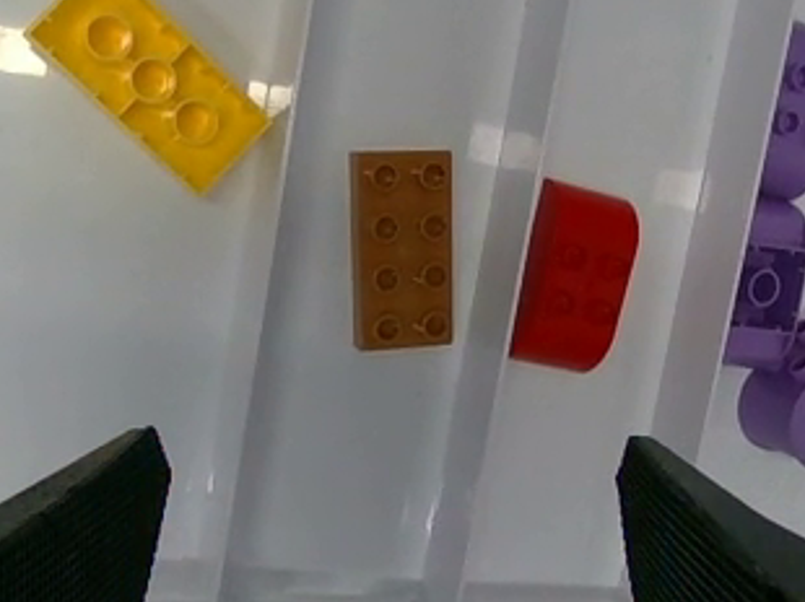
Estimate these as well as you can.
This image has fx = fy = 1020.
> Assuming x increases rightward, does the red lego @ [582, 242] have a smaller x-coordinate than the image's centre pixel?
[A] no [B] yes
A
> To slip past the yellow brick @ [105, 35] without contact, should the gripper travel along the left or right part of the frame?
[A] right [B] left
A
> Passing an item from the spot of the yellow brick @ [105, 35] to the spot of the red lego @ [582, 242], which image direction does it move: left or right?
[A] left [B] right
B
> A scanner reads this picture one horizontal line at a time, beginning with the bottom line. Which of the yellow brick @ [105, 35] or the red lego @ [582, 242] does it reach first?
[A] the yellow brick [B] the red lego
B
